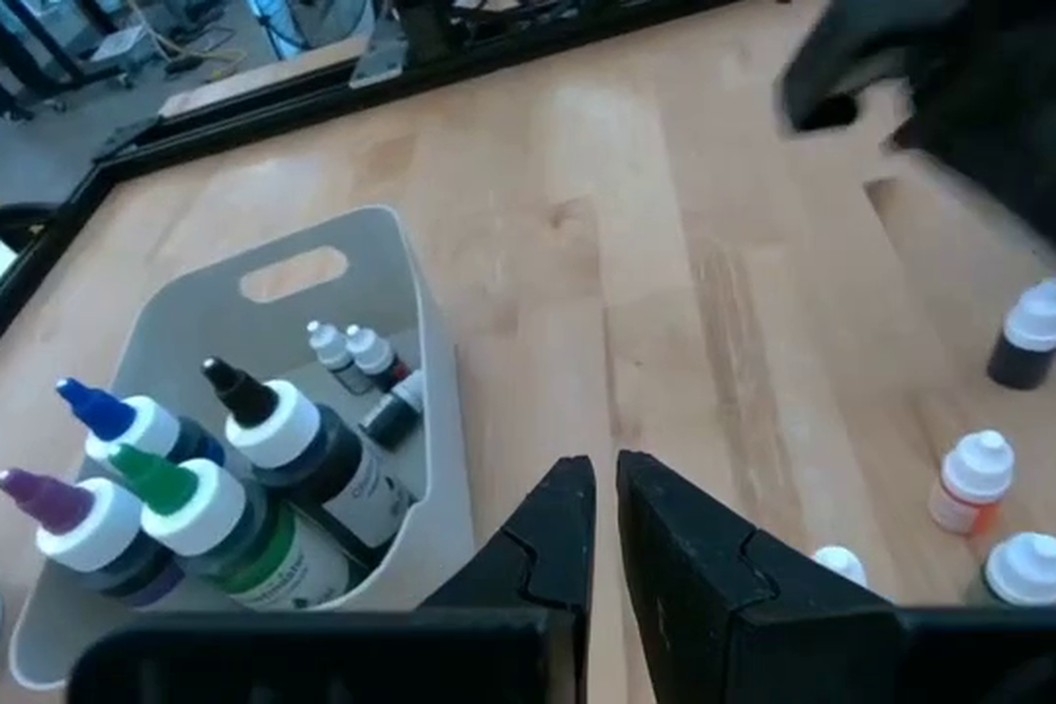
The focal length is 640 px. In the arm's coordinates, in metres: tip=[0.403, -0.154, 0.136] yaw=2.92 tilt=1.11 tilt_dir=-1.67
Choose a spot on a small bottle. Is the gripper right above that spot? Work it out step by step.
Small bottle: at (1035, 329)
Going straight down, the gripper lands at: (673, 698)
Error right in the picture ≈ 0.143 m
Error up in the picture ≈ 0.097 m
Picture right, in the arm's axes = (cos(yaw), sin(yaw)) = (cos(2.92), sin(2.92)) = (-0.976, 0.220)
Picture up, in the arm's axes = (-sin(yaw), cos(yaw)) = (-0.220, -0.976)
Move = error right × picture right + error up × picture up = 0.143 × (-0.976, 0.220) + 0.097 × (-0.220, -0.976) = (-0.161, -0.063) m
New position = tip + move = (0.403, -0.154) + (-0.161, -0.063) = (0.242, -0.217) m
Distance to move = √((-0.161)² + (-0.063)²) = 0.173 m
Lined up (within 0.02 m)? 0.173 ≥ 0.02, so no
